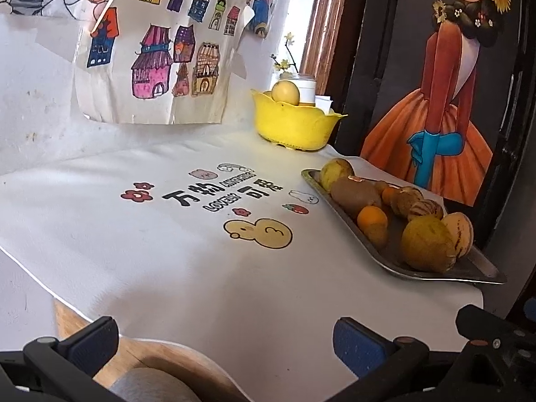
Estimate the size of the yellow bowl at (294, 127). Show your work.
True size ≈ 16.3 cm
Opposite edges: (255, 114), (330, 135)
Size in pixels = √((330 - 255)² + (135 - 114)²) = 78 px
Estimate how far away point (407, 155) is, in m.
1.002
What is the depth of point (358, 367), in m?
0.107
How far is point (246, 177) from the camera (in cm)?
44.6
